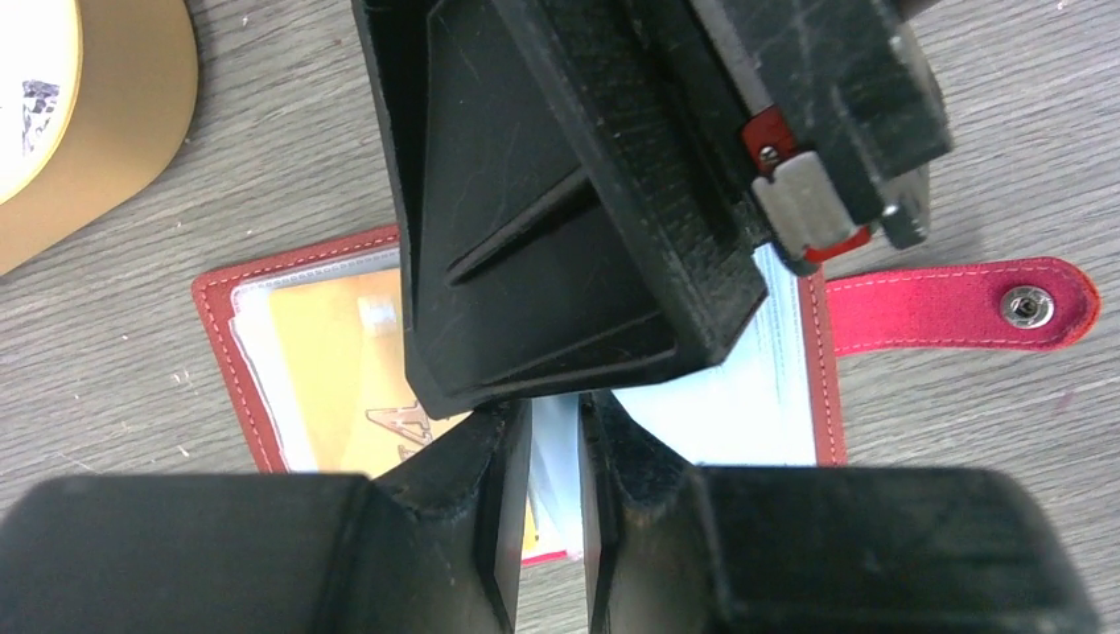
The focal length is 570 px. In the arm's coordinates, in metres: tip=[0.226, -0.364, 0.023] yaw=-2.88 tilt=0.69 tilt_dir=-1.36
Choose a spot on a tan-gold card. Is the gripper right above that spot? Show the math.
Tan-gold card: at (330, 377)
Going straight down, the gripper lands at: (549, 380)
Gap right in the picture ~ -0.057 m
Gap up in the picture ~ 0.003 m
Picture right, in the arm's axes = (cos(yaw), sin(yaw)) = (cos(-2.88), sin(-2.88)) = (-0.966, -0.259)
Picture up, in the arm's axes = (-sin(yaw), cos(yaw)) = (0.259, -0.966)
Move = gap right * picture right + gap up * picture up = -0.057 * (-0.966, -0.259) + 0.003 * (0.259, -0.966) = (0.056, 0.012) m
New position = tip + move = (0.226, -0.364) + (0.056, 0.012) = (0.282, -0.352) m
Distance to move = sqrt(0.056**2 + 0.012**2) = 0.057 m
Lined up (within 0.02 m)? 0.057 >= 0.02, so no
